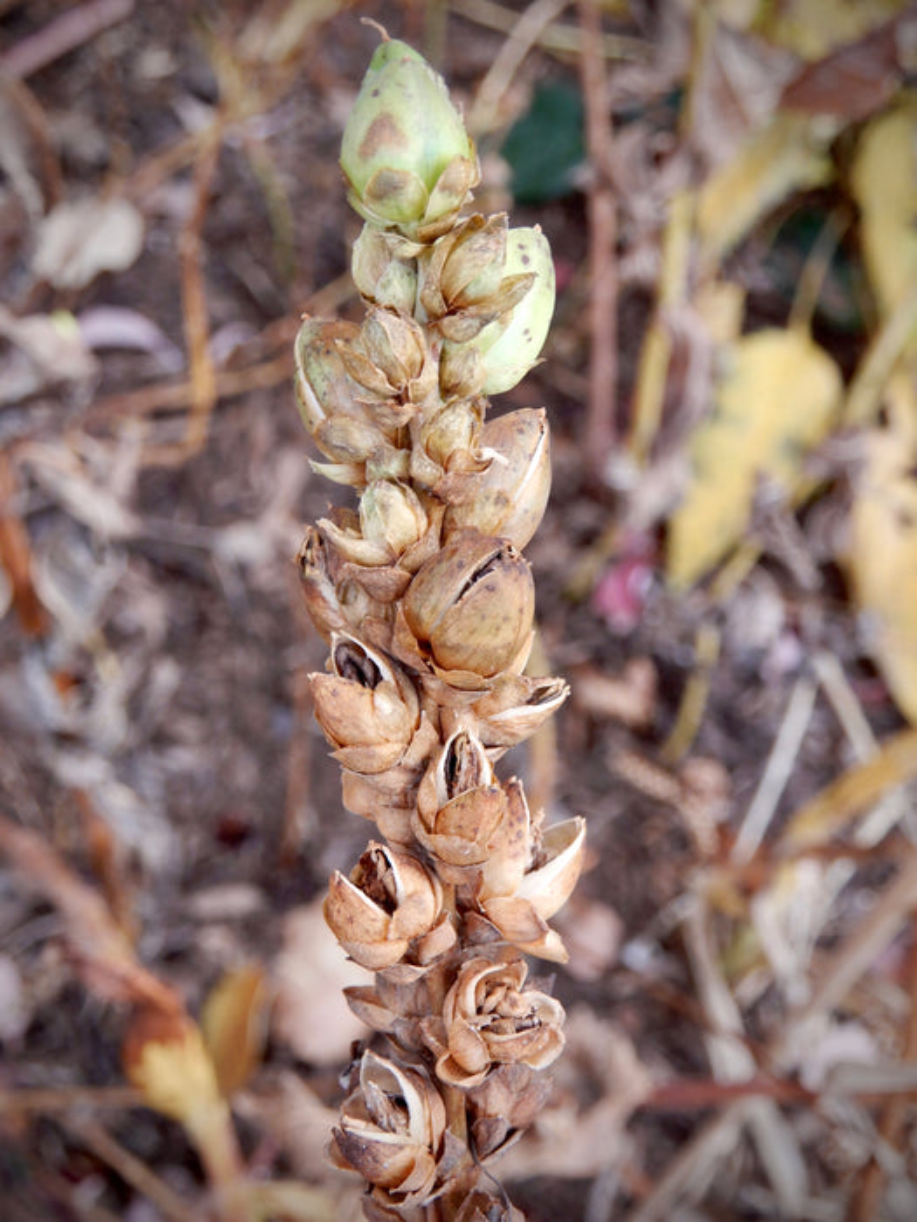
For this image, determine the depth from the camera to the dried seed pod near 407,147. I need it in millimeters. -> 128
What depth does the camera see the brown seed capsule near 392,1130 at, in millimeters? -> 137
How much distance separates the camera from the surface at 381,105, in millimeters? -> 128
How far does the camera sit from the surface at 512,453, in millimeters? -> 135
